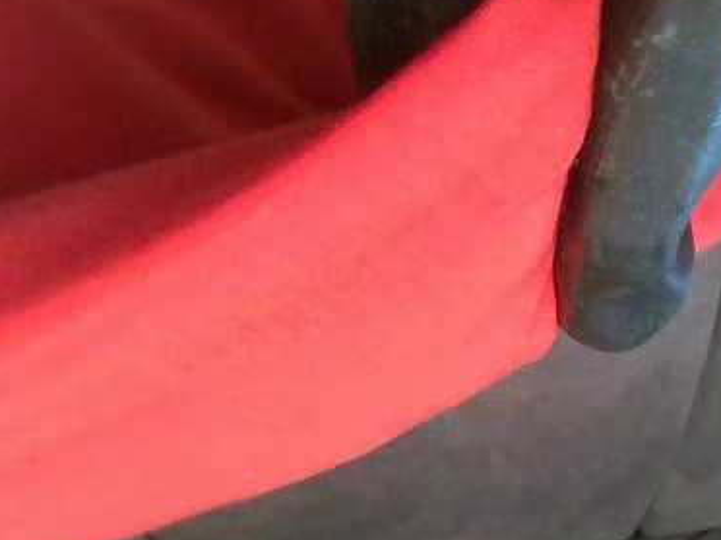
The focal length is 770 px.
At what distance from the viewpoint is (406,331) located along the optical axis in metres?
0.07

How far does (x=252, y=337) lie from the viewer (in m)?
0.07

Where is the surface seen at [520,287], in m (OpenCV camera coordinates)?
(0.016, 0.002, 0.076)

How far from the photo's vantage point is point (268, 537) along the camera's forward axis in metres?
0.65

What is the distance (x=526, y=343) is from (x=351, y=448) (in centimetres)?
2.6

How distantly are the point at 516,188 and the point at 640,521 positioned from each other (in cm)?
80.2

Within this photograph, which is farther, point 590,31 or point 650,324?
point 650,324

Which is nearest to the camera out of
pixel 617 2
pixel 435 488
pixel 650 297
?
pixel 617 2

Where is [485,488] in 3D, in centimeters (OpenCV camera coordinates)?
(10.4, 18.4, 62.5)

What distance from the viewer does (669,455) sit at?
0.66 meters

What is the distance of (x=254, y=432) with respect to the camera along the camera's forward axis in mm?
84

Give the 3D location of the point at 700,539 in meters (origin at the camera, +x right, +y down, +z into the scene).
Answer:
(0.371, 0.296, 0.779)

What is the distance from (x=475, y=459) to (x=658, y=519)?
0.994 ft

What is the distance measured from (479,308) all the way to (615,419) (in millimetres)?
560

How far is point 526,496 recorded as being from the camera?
646 mm

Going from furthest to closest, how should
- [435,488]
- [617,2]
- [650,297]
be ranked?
1. [435,488]
2. [650,297]
3. [617,2]

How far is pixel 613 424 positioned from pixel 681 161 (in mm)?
576

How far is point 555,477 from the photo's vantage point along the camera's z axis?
63.2cm

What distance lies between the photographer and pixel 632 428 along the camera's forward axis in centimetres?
60.2

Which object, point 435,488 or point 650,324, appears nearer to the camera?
point 650,324

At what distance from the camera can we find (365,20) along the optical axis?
67 millimetres
